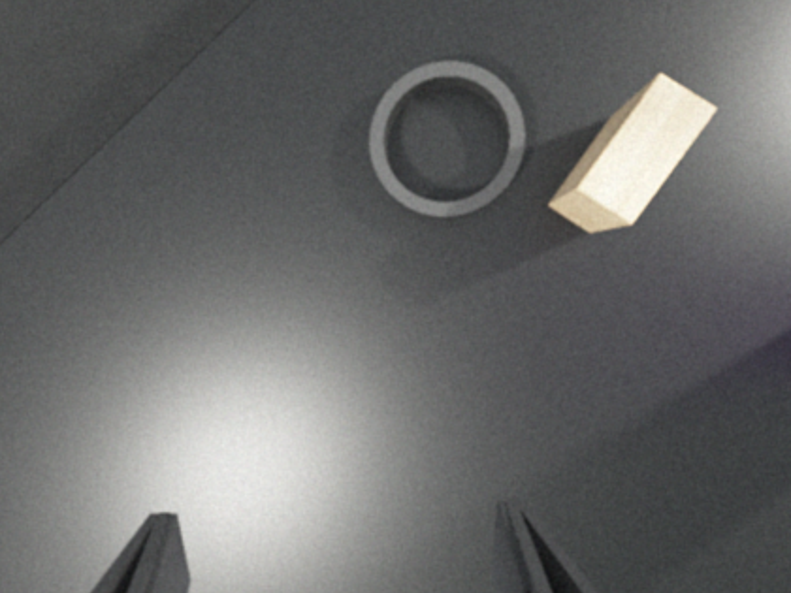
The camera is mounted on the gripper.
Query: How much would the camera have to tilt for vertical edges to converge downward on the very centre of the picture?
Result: Roughly 6°.
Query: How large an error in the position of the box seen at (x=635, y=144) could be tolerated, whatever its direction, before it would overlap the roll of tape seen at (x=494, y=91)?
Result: Roughly 28 mm.
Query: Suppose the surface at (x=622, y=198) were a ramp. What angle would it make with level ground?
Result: Roughly 0°.
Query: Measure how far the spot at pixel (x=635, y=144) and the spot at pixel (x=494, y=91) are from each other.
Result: Roughly 104 mm.
